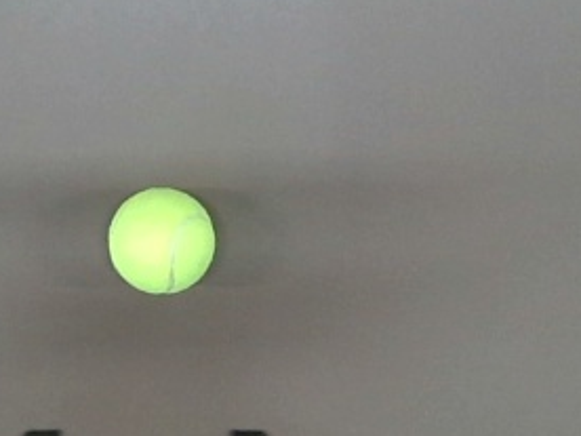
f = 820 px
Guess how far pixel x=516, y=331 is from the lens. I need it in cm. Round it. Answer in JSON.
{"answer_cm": 56}
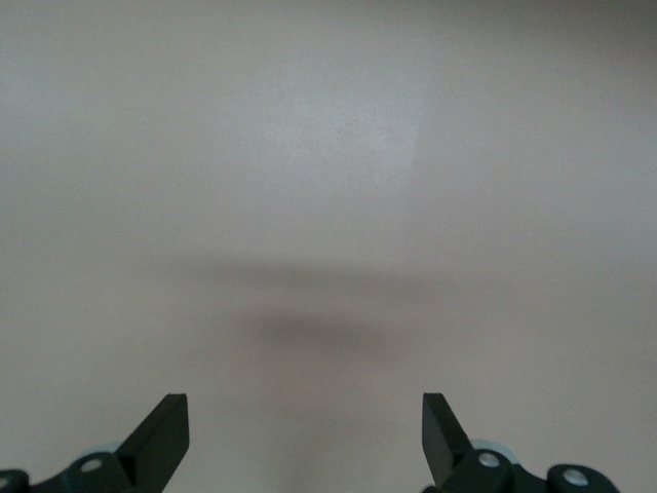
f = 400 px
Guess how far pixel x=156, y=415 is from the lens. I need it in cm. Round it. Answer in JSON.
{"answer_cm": 13}
